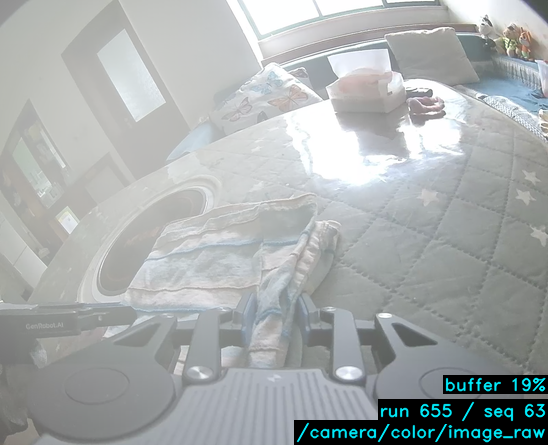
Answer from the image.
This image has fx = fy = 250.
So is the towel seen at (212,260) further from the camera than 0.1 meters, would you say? yes
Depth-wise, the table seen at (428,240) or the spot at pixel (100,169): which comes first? the table seen at (428,240)
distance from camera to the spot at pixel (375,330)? 0.08 meters
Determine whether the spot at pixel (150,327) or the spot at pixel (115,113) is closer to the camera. the spot at pixel (150,327)
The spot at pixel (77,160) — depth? 2.17 meters
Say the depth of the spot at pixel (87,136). 1.99 meters
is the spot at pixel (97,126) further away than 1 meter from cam yes
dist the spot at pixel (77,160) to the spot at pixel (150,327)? 3.20 meters
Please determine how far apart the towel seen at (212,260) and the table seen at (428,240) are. 0.17 meters
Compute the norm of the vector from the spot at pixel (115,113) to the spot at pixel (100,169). 0.63 meters
